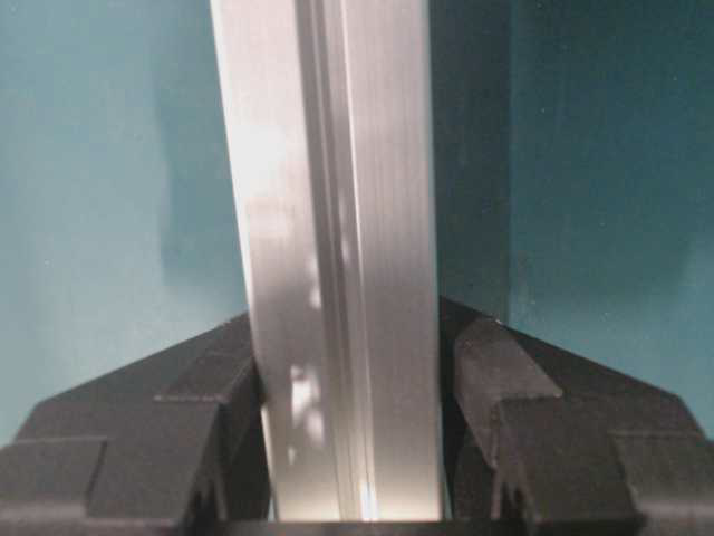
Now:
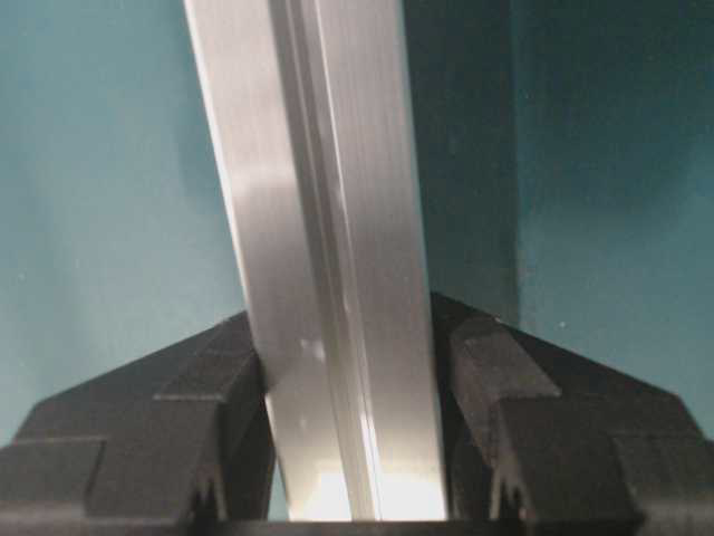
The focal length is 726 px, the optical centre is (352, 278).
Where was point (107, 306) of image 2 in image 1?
[83, 314]
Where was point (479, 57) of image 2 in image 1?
[494, 65]
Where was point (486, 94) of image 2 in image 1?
[500, 104]
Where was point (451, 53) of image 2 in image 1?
[466, 58]
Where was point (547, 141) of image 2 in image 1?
[561, 157]
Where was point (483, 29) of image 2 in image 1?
[500, 36]
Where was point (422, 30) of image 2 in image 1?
[437, 33]
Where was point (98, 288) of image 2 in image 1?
[75, 294]
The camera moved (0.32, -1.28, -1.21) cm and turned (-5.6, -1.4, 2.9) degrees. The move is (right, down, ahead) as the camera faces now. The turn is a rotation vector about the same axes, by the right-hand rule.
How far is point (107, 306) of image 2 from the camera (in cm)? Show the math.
Same point in image 1: (83, 314)
Lens distortion: small
With the camera's turn undone = (83, 314) rotated by (5.6, 1.4, -2.9) degrees = (104, 256)
Shift in y = 256 - 306 = -50 px
Pixels from centre = 256 - 278 = -22 px
Depth = (focal length * move down - pixels from centre * move ahead) / shift = (726 * (-1.28) - (-22) * (-1.21)) / (-50) = (-929.28 - 26.62) / (-50) = -955.9 / (-50) = 19.1 cm
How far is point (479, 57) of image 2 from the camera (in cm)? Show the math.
Same point in image 1: (494, 65)
Lens distortion: small
With the camera's turn undone = (494, 65) rotated by (5.6, 1.4, -2.9) degrees = (505, -24)
Shift in y = -24 - 57 = -81 px
Pixels from centre = -24 - 278 = -302 px
Depth = (focal length * move down - pixels from centre * move ahead) / shift = (726 * (-1.28) - (-302) * (-1.21)) / (-81) = (-929.28 - 365.42) / (-81) = -1294.7 / (-81) = 16.0 cm
